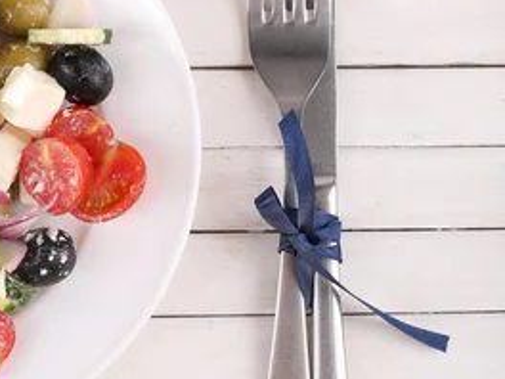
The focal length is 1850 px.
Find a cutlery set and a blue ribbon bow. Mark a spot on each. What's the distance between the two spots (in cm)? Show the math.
Cutlery set: at (316, 106), depth ≈ 63.6 cm
Blue ribbon bow: at (318, 232), depth ≈ 62.4 cm
Gap in the image plane ≈ 4.3 cm
Depth gap = 63.6 − 62.4 = 1.2 cm
Straight-line distance = √(gap in the image plane² + depth gap²) = √(4.3² + 1.2²) = 4.5 cm
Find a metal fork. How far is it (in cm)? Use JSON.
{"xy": [293, 87], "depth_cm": 63.4}
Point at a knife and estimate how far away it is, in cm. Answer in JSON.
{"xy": [328, 301], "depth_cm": 62.6}
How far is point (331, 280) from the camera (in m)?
0.621
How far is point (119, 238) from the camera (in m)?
0.611
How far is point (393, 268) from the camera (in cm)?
64.6
